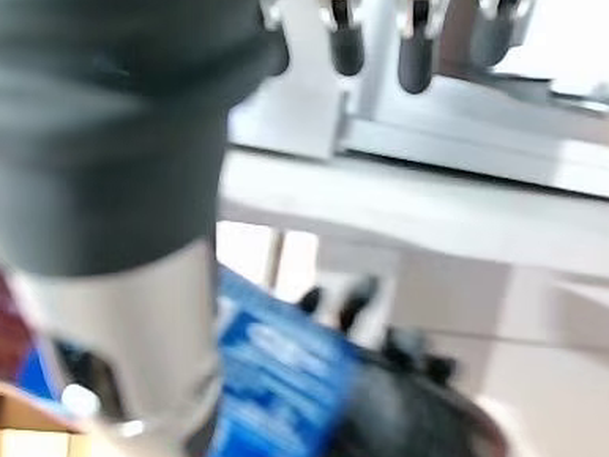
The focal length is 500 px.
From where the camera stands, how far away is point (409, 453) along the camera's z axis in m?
0.151

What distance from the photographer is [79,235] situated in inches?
2.76

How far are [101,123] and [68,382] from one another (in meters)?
0.059

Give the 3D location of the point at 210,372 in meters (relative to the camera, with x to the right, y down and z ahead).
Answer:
(-0.019, 0.030, 0.107)

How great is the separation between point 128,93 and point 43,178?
1.6 centimetres

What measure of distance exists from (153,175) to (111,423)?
0.061 meters

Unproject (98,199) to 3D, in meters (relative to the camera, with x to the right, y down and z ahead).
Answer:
(-0.026, -0.004, 0.066)

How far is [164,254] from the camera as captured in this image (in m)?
0.078

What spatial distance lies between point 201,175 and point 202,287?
2.5cm

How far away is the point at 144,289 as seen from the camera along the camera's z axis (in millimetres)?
81

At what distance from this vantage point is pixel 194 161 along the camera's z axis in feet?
0.225

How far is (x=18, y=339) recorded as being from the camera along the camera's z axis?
0.136 metres

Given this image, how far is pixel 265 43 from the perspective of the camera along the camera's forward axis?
0.065 meters

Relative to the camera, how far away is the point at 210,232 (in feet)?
0.273

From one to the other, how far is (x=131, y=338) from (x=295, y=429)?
0.252ft

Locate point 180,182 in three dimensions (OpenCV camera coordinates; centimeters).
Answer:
(-1.7, -0.6, 7.0)

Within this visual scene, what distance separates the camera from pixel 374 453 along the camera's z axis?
0.149 metres
